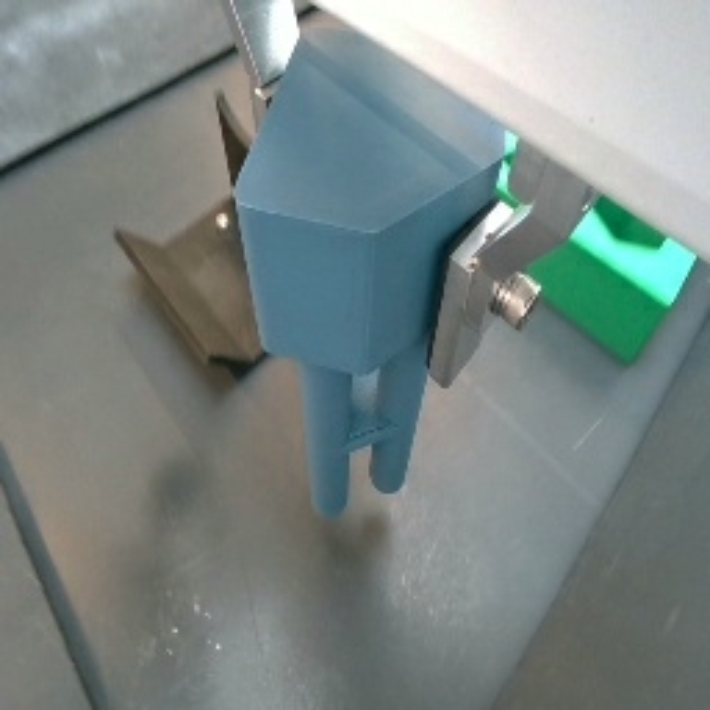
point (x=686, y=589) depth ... 19.2 cm.
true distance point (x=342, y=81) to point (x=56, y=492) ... 25.4 cm.
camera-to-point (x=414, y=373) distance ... 16.5 cm.
